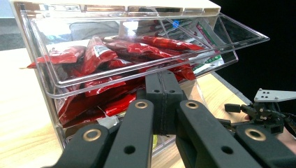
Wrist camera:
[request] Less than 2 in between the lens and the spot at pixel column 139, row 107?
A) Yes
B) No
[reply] B) No
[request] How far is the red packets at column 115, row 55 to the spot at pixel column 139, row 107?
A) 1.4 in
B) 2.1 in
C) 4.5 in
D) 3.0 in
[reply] A) 1.4 in
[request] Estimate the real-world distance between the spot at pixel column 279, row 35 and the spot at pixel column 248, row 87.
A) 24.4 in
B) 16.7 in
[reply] B) 16.7 in
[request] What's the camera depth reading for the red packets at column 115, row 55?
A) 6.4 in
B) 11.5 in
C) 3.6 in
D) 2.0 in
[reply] C) 3.6 in
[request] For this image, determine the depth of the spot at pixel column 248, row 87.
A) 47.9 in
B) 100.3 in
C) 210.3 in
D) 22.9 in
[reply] A) 47.9 in
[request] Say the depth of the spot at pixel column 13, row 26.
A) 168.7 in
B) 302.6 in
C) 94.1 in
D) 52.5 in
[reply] D) 52.5 in
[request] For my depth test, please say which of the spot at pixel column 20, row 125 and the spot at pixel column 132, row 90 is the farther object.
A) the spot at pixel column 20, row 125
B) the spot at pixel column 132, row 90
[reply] A) the spot at pixel column 20, row 125
